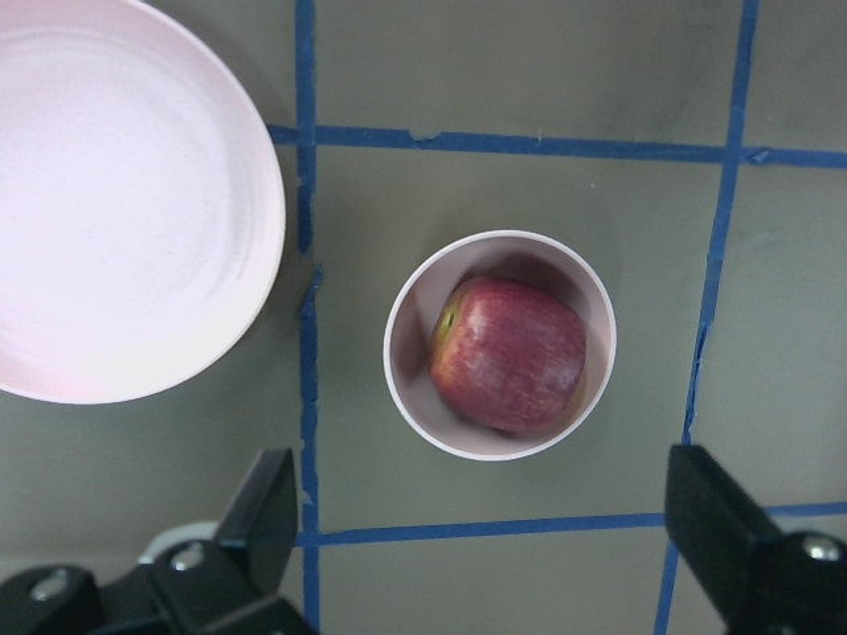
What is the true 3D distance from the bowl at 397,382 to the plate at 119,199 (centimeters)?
16.9
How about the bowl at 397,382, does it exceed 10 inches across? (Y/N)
N
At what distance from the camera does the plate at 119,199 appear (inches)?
12.3
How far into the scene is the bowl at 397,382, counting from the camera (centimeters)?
31.0
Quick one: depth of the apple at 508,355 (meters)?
0.293
